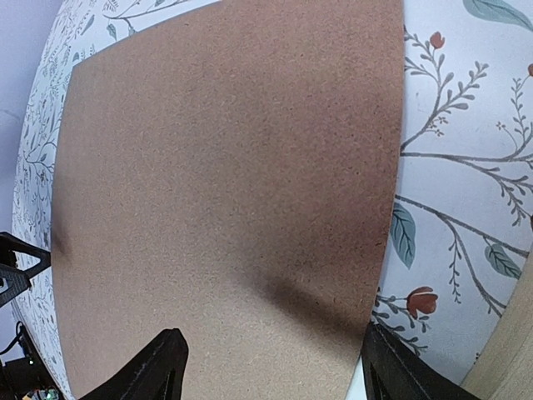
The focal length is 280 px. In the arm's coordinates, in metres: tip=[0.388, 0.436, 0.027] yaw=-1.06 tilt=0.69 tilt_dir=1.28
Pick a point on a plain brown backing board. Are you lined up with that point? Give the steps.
Plain brown backing board: pixel (226, 162)
Where the gripper would land if lowered straight down: (293, 326)
Offset right in the picture ≈ -0.032 m
Offset up in the picture ≈ 0.070 m
Picture right, in the arm's axes = (cos(yaw), sin(yaw)) = (cos(-1.06), sin(-1.06)) = (0.489, -0.872)
Picture up, in the arm's axes = (-sin(yaw), cos(yaw)) = (0.872, 0.489)
Move = offset right · picture right + offset up · picture up = -0.032 · (0.489, -0.872) + 0.070 · (0.872, 0.489) = (0.045, 0.062) m
New position = tip + move = (0.388, 0.436) + (0.045, 0.062) = (0.433, 0.498) m
Distance to move = √(0.045² + 0.062²) = 0.077 m
Lined up (within 0.02 m)? 0.077 ≥ 0.02, so no
